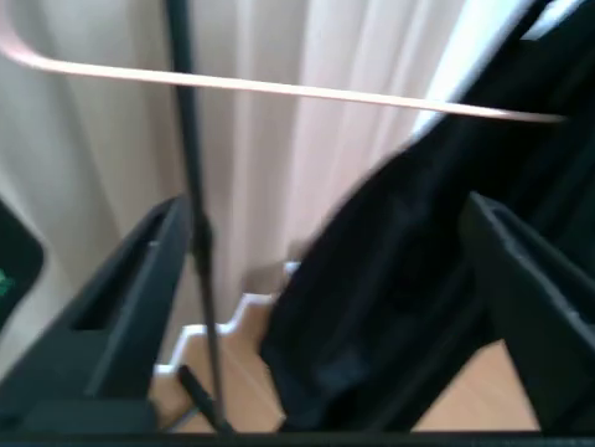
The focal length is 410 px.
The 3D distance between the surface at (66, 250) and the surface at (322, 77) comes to 565 mm.
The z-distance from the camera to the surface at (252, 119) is 749 mm.
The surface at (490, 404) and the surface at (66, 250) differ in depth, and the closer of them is the surface at (66, 250).
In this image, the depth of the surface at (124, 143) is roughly 624 mm.
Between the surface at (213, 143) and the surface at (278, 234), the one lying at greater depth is the surface at (278, 234).
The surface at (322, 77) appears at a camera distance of 777 mm.
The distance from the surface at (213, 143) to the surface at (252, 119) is 84 mm.
